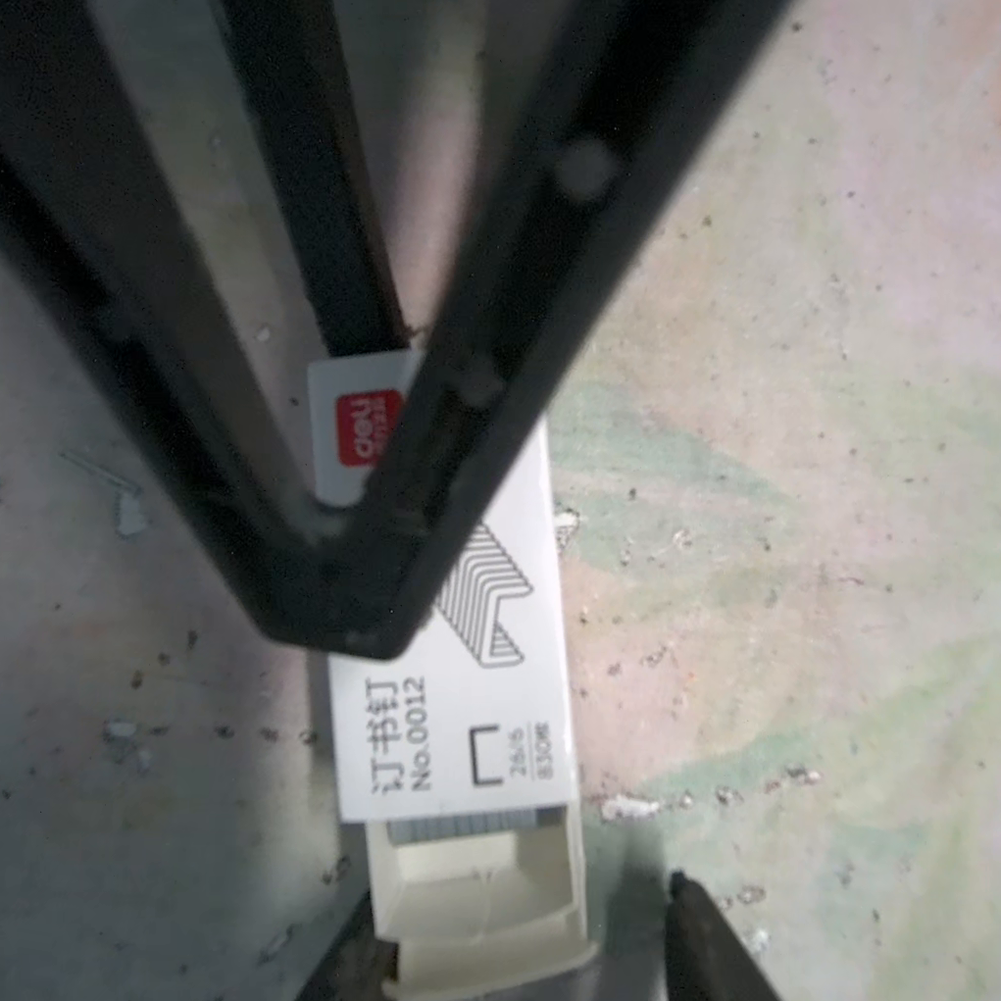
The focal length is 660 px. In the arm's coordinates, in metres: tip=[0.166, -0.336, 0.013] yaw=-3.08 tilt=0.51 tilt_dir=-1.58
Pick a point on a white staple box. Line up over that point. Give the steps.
White staple box: pixel (448, 704)
Spot straight below the gripper: (524, 911)
Gap right in the picture: about -0.010 m
Gap up in the picture: about 0.030 m
Picture right, in the arm's axes = (cos(yaw), sin(yaw)) = (cos(-3.08), sin(-3.08)) = (-0.998, -0.062)
Picture up, in the arm's axes = (-sin(yaw), cos(yaw)) = (0.062, -0.998)
Move = gap right * picture right + gap up * picture up = -0.010 * (-0.998, -0.062) + 0.030 * (0.062, -0.998) = (0.012, -0.029) m
New position = tip + move = (0.166, -0.336) + (0.012, -0.029) = (0.178, -0.365) m
Distance to move = sqrt(0.012^2 + (-0.029)^2) = 0.031 m
Lined up to begin with (within 0.02 m)? 0.031 >= 0.02, so no
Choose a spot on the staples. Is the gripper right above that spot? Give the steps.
Staples: pixel (463, 822)
Spot straight below the gripper: (524, 911)
Gap right in the picture: about -0.008 m
Gap up in the picture: about 0.017 m
Picture right, in the arm's axes = (cos(yaw), sin(yaw)) = (cos(-3.08), sin(-3.08)) = (-0.998, -0.062)
Picture up, in the arm's axes = (-sin(yaw), cos(yaw)) = (0.062, -0.998)
Move = gap right * picture right + gap up * picture up = -0.008 * (-0.998, -0.062) + 0.017 * (0.062, -0.998) = (0.009, -0.016) m
New position = tip + move = (0.166, -0.336) + (0.009, -0.016) = (0.175, -0.352) m
Distance to move = sqrt(0.009^2 + (-0.016)^2) = 0.018 m
Lined up (within 0.02 m)? 0.018 < 0.02, so yes
